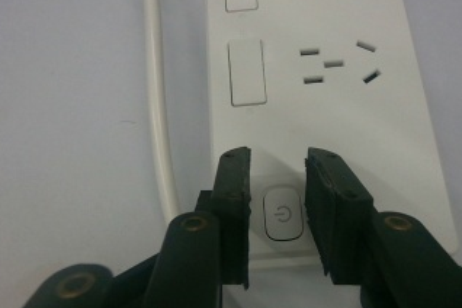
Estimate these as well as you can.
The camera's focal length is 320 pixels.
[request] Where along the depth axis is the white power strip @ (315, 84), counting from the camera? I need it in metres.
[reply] about 0.12 metres
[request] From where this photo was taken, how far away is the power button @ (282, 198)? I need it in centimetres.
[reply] about 11 centimetres
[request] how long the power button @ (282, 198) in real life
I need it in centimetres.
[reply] about 2 centimetres
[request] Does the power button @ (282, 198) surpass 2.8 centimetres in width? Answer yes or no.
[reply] no
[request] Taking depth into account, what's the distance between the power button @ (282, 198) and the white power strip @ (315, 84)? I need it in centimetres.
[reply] about 5 centimetres
